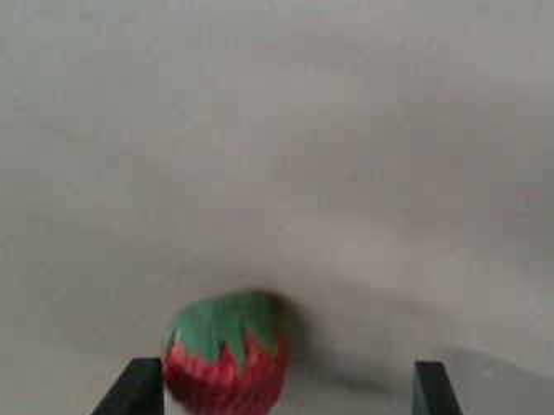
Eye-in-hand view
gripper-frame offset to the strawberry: 0.015m to the left, then 0.018m up, then 0.014m back.
